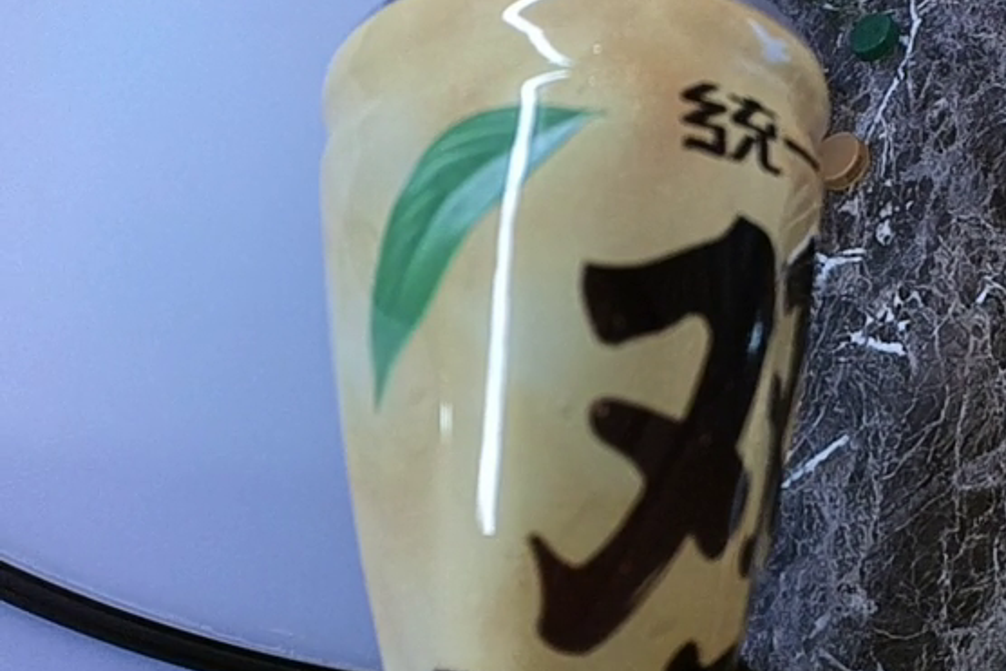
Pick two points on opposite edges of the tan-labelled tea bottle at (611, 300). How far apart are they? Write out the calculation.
Actual size ~ 5.3 cm
Edges: (330, 300), (809, 300)
Size in the image = 809 - 330 = 479 px
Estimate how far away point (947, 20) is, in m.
0.337
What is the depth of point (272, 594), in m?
0.542
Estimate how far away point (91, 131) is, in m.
0.457
